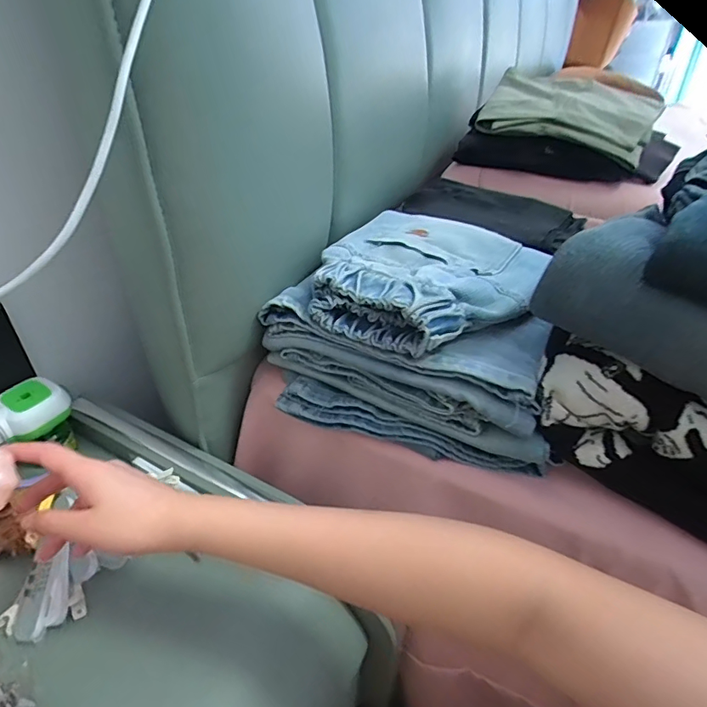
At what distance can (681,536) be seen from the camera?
356 millimetres

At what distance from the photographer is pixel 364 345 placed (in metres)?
0.397

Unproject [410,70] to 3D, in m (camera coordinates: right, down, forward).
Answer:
(0.078, -0.383, 0.663)

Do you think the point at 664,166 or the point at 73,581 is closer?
the point at 73,581

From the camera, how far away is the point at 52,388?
476 millimetres

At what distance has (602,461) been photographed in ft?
1.201

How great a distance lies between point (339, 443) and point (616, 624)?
27.9 centimetres

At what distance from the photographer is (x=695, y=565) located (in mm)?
351

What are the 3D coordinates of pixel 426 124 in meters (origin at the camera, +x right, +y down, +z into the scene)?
(0.105, -0.330, 0.708)

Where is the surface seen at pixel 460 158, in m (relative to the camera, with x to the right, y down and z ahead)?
(0.166, -0.304, 0.764)

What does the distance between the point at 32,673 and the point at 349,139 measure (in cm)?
75.0

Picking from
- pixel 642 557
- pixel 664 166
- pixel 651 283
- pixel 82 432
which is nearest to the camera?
pixel 651 283

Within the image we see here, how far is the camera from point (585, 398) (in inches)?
13.86

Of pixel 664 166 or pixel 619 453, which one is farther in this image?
pixel 664 166

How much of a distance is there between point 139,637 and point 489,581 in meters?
0.295

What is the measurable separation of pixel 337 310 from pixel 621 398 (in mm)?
221

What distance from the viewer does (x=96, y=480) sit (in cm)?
32.9

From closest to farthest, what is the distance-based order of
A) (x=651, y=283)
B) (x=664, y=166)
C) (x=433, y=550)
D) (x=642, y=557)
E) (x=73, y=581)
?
(x=433, y=550), (x=651, y=283), (x=642, y=557), (x=73, y=581), (x=664, y=166)

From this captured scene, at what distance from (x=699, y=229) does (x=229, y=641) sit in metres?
0.442

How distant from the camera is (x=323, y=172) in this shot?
487 millimetres

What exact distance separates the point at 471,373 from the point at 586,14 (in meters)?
2.335

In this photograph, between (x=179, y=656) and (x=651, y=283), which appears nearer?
(x=651, y=283)

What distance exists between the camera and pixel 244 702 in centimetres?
38.3
